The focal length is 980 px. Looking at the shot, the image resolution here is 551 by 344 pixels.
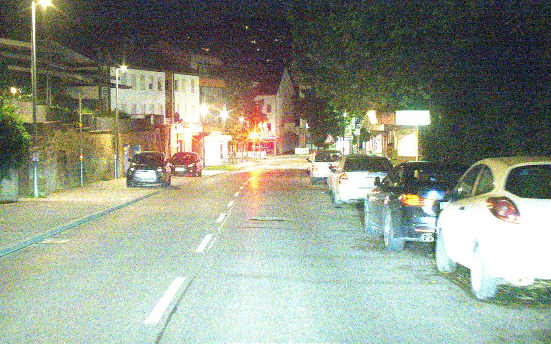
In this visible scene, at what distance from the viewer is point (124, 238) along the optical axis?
59.0 feet

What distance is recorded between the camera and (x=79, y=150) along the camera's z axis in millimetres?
39923

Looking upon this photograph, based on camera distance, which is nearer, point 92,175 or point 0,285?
point 0,285

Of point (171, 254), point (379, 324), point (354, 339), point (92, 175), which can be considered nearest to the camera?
point (354, 339)

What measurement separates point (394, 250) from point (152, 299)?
5835 mm

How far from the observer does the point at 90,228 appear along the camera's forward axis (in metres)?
20.4

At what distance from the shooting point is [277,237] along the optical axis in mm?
17735

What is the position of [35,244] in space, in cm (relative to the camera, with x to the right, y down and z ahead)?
(-404, 128, 1667)

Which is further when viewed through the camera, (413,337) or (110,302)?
(110,302)

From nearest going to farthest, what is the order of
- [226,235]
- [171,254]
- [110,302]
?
[110,302] → [171,254] → [226,235]

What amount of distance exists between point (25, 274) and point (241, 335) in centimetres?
567

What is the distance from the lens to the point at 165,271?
1284 cm

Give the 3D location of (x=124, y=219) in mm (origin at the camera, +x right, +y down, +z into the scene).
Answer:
(-3527, 1195, 23192)

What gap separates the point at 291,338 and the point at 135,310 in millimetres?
2024

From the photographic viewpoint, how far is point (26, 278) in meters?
12.5

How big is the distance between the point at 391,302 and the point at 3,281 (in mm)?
4989

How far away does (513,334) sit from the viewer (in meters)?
8.55

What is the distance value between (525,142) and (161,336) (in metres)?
18.5

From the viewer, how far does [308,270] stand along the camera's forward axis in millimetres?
12840

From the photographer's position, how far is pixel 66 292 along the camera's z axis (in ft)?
35.9

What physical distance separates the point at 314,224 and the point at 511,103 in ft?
27.0

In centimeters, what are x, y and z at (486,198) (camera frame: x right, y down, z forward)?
(234, 33, 1081)
